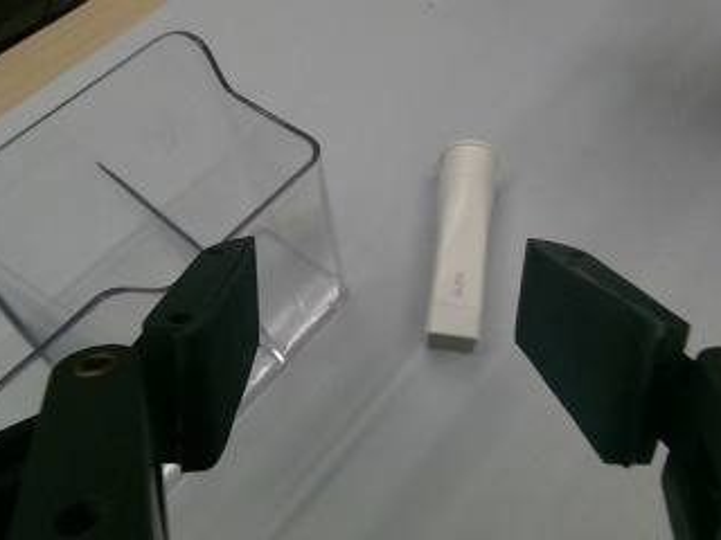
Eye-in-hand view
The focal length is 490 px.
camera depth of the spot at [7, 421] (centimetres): 9
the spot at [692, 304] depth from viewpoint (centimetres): 20
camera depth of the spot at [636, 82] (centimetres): 26
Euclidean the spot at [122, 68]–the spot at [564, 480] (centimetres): 19
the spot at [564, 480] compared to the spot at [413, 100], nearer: spot at [564, 480]
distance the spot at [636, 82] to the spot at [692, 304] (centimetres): 13
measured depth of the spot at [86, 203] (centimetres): 15
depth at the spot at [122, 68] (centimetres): 14
